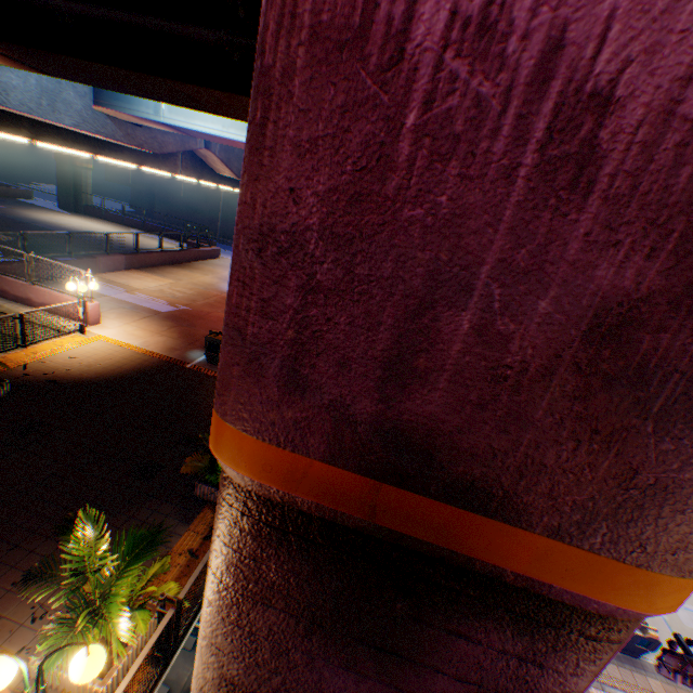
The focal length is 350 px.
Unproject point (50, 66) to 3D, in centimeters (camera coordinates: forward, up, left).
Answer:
(684, 552, 584)

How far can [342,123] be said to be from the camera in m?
1.57

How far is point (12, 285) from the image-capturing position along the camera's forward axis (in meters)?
13.8

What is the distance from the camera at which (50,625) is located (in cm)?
421

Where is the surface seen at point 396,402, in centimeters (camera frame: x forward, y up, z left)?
(193, -31, -28)

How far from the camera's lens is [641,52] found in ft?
4.27

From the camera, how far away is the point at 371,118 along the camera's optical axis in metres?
1.54

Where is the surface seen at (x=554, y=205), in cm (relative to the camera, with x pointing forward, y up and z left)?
(150, 61, -91)

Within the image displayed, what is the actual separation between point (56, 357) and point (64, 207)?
35.0 meters

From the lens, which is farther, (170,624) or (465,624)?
(170,624)

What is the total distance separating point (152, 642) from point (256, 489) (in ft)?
11.2

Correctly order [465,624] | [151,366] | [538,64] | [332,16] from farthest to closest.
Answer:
[151,366] > [465,624] > [332,16] > [538,64]

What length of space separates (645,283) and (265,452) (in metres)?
2.18

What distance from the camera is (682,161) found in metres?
1.38

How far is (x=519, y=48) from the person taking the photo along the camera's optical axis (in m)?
1.37

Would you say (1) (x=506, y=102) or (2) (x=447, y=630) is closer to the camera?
(1) (x=506, y=102)

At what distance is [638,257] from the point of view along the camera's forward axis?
150cm

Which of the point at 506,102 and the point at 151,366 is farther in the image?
the point at 151,366

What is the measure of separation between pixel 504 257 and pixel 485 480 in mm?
1234

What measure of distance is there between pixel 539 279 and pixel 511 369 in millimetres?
456

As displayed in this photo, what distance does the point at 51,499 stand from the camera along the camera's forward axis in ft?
22.0

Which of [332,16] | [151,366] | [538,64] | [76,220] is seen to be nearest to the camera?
[538,64]

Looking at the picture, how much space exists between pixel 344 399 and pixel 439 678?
2410mm
